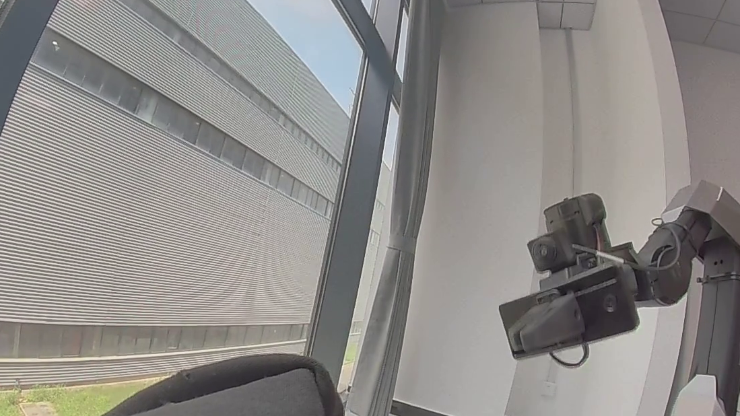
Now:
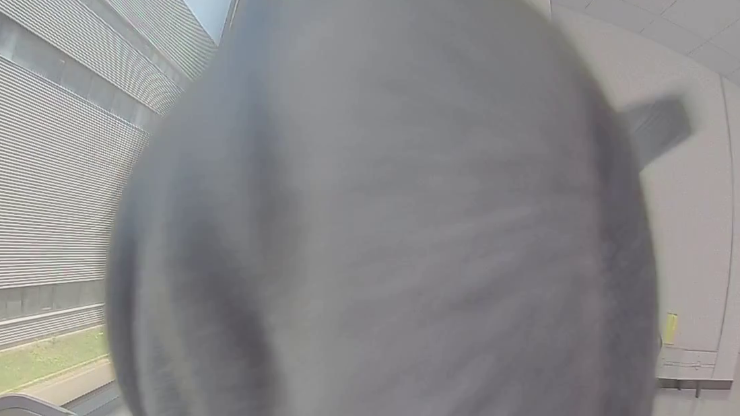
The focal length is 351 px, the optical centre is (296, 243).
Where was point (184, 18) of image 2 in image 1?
[307, 82]
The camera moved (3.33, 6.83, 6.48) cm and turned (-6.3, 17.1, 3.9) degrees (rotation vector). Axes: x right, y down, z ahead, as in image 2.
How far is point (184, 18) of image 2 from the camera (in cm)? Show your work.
Match in image 1: (307, 82)
Lens distortion: too large to triangulate
Estimated depth ~ 118.4 cm
